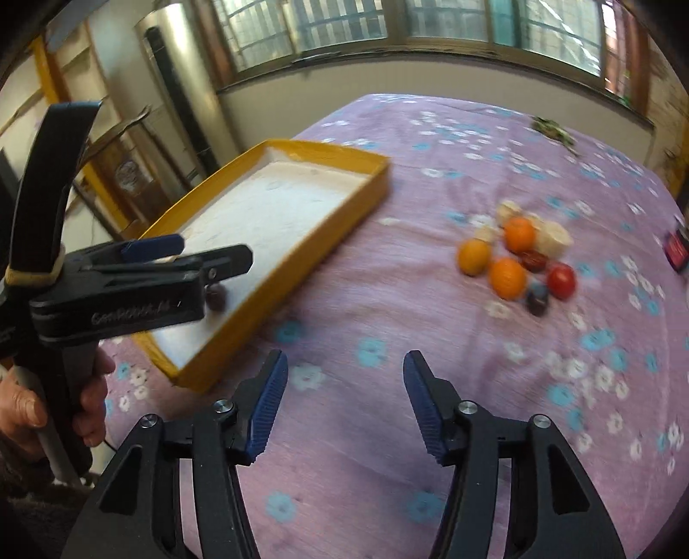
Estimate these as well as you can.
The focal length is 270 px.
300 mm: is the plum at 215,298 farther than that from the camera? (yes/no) No.
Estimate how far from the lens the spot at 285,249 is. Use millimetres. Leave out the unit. 269
